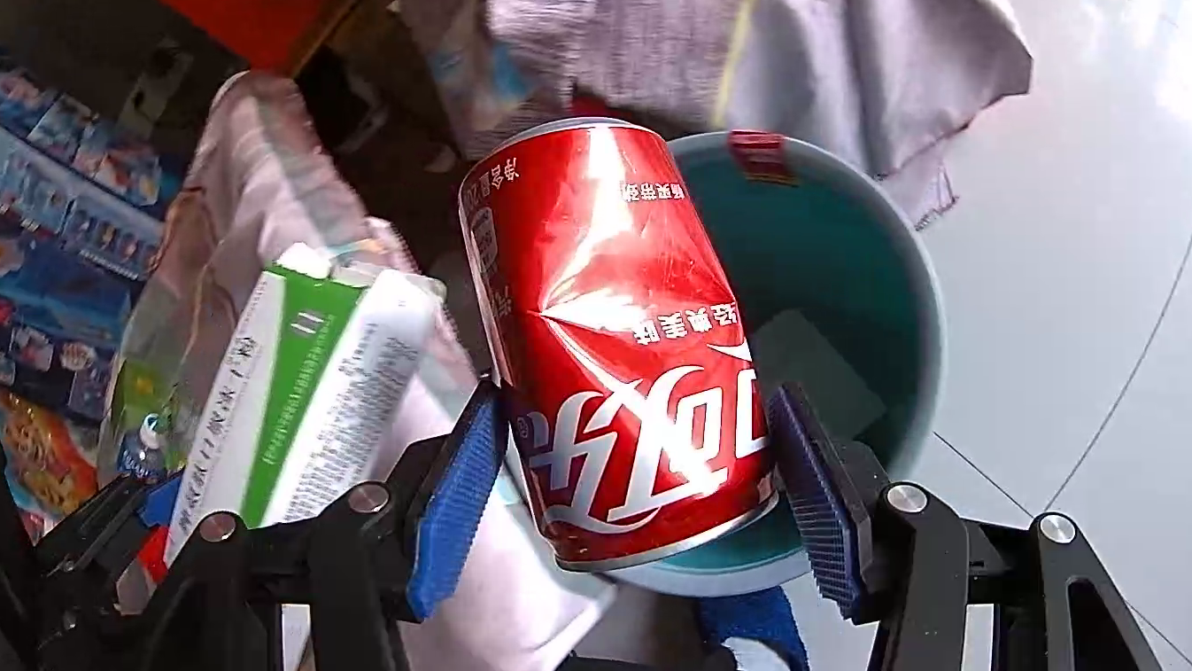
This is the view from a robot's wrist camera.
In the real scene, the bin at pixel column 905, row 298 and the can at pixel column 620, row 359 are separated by 18.6 cm, point to point.
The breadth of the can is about 5.2 cm.
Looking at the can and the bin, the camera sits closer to the can.
